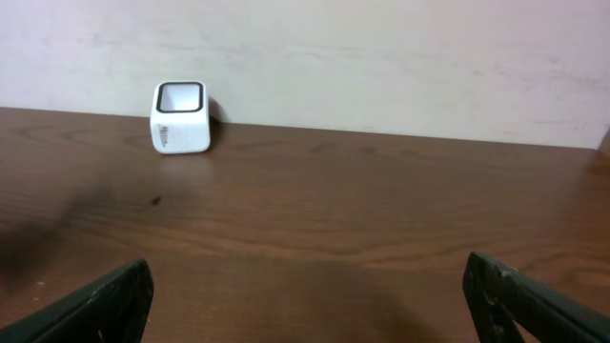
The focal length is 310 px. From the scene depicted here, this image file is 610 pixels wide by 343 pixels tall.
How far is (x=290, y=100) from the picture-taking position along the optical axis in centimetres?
59.0

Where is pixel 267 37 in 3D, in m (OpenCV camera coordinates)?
(-0.060, -0.230, 0.535)

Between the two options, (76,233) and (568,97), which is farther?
(568,97)

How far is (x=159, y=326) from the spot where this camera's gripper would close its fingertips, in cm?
21.5

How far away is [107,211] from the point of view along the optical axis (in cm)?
36.9

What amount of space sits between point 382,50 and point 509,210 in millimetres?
318

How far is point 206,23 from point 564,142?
2.308 feet

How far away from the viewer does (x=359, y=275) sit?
30.3 centimetres

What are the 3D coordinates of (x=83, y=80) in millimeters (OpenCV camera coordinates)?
(-430, -176, 601)

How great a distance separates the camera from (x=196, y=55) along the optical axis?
56.1 cm

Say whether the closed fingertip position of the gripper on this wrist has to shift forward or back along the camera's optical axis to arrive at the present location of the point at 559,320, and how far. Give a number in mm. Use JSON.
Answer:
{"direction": "back", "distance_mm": 35}

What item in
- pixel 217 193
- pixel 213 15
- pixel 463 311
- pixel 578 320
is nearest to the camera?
pixel 578 320

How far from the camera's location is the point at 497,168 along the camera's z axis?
0.51 m

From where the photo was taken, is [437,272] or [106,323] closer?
[106,323]

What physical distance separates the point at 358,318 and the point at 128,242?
249mm

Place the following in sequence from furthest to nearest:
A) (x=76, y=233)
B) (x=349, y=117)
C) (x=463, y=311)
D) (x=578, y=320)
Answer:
(x=349, y=117) > (x=76, y=233) > (x=463, y=311) > (x=578, y=320)

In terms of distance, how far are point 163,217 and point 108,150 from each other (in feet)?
0.73

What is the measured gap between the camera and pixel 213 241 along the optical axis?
335 millimetres

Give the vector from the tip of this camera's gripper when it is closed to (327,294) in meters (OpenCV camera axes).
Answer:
(0.023, 0.080, 0.188)

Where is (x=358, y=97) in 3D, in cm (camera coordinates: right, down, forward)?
(10.6, -13.5, 57.6)

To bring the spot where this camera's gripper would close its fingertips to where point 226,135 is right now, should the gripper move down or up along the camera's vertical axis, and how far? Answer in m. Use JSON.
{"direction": "up", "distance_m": 0.098}

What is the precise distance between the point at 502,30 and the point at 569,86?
0.545 feet

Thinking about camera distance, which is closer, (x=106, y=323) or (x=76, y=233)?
(x=106, y=323)

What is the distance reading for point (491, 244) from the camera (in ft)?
1.15

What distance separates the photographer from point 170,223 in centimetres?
35.7

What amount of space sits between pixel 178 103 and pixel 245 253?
30.9 centimetres

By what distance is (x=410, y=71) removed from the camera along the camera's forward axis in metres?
0.55
